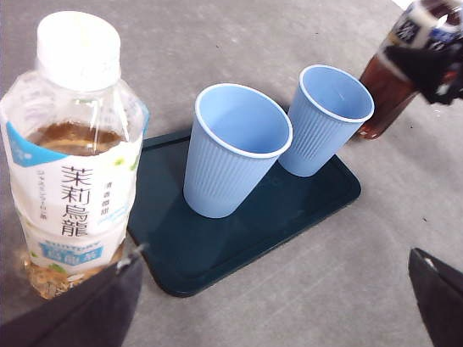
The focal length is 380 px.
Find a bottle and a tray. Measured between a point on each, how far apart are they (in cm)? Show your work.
Bottle: at (73, 121), depth ≈ 16.9 cm
Tray: at (196, 249), depth ≈ 34.7 cm
Difference in the image plane ≈ 9.5 cm
Depth difference = 34.7 − 16.9 = 17.8 cm
Total distance = √(difference in the image plane² + depth difference²) = √(9.5² + 17.8²) = 20.2 cm
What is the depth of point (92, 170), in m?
0.176
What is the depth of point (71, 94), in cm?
16.3
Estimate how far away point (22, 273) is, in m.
0.287
